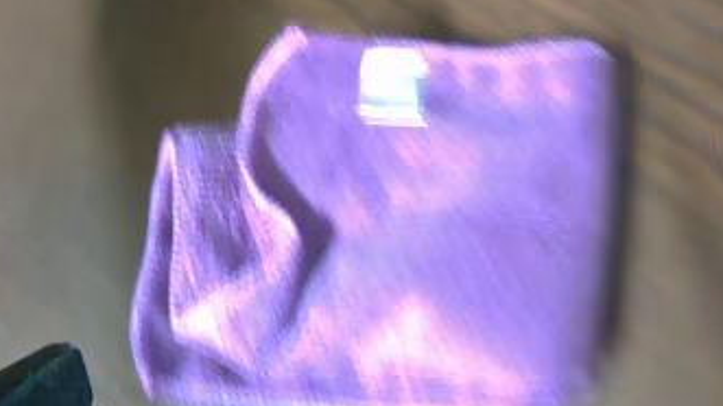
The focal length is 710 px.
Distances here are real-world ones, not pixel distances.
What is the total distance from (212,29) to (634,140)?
183 mm

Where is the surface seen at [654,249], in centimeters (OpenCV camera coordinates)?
(10.2, 1.6, 24.1)

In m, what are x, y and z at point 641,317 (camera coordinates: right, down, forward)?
(0.096, 0.039, 0.240)

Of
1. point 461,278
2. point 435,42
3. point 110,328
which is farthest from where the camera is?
point 110,328

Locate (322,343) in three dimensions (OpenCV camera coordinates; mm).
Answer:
(-11, 43, 224)

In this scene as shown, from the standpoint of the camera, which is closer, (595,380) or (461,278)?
(461,278)

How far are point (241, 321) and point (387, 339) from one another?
0.148 ft

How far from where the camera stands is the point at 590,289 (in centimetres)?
21.6

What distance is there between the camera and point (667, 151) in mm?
243

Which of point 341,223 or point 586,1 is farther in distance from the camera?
point 586,1

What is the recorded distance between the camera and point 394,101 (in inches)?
9.00

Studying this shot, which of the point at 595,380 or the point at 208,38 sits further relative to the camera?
the point at 208,38

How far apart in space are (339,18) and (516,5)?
73 mm

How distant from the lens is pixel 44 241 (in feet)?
1.05

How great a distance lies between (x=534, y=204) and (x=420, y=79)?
54 millimetres

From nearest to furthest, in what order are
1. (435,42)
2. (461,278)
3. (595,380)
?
(461,278) < (595,380) < (435,42)

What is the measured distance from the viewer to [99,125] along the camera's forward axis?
32.1cm

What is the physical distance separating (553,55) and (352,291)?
0.10m

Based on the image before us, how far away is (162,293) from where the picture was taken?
0.24 meters

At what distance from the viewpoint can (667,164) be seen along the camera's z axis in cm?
24.3

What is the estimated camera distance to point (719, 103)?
0.785ft

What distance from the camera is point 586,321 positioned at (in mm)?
216

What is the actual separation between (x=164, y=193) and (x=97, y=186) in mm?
90
